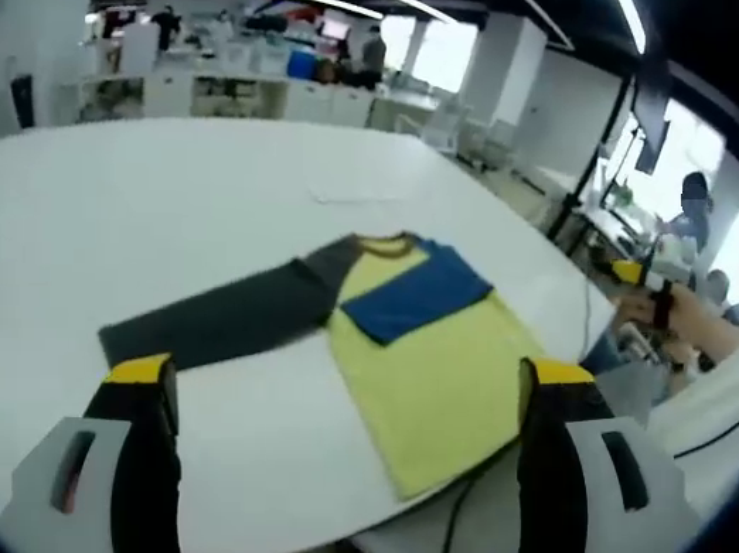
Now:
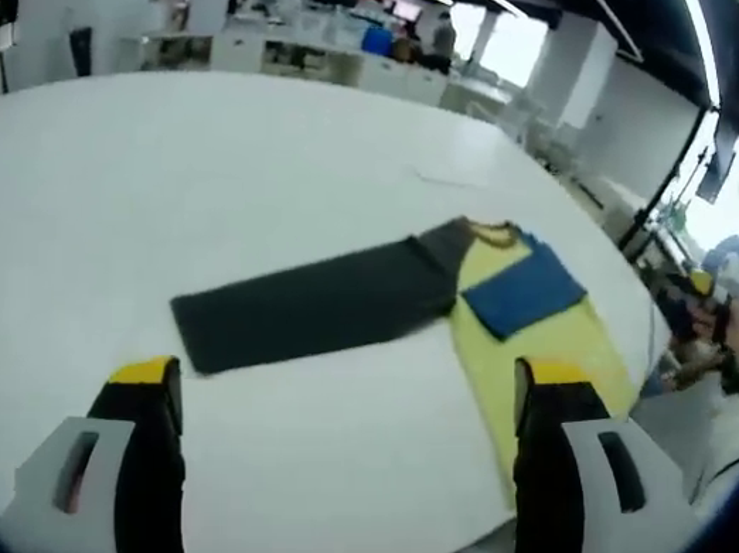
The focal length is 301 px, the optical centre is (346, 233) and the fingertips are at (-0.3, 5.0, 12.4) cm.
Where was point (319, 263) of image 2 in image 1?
[212, 290]
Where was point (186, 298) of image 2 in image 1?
[110, 328]
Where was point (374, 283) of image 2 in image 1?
[257, 304]
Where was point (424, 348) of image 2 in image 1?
[303, 357]
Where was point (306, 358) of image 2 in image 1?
[200, 369]
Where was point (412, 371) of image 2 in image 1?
[290, 376]
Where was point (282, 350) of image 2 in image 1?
[183, 364]
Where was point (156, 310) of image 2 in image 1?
[89, 340]
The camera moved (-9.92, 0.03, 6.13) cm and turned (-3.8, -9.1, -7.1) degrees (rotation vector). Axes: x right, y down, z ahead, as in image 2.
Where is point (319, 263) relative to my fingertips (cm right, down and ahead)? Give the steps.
Match in image 1: (212, 290)
Lens distortion: too large to triangulate
Estimated depth ≈ 34.9 cm
Right of the camera = (x - centre x) × depth / focal length = (319 - 346) × 34.9 / 301 = -3.1 cm
Down from the camera = (y - centre y) × depth / focal length = (263 - 233) × 34.9 / 301 = 3.5 cm
Offset = (right, down, depth) - fingertips = (-3.1, 3.5, 34.9) - (-0.3, 5.0, 12.4) = (-2.8, -1.5, 22.5) cm
Between the fingers? no
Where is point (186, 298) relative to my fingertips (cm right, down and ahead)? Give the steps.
Match in image 1: (110, 328)
Lens distortion: too large to triangulate
Estimated depth ≈ 26.5 cm
Right of the camera ≈ -16.0 cm
Down from the camera ≈ 6.5 cm
Offset = (right, down, depth) - fingertips = (-16.0, 6.5, 26.5) - (-0.3, 5.0, 12.4) = (-15.7, 1.5, 14.1) cm
Between the fingers? no
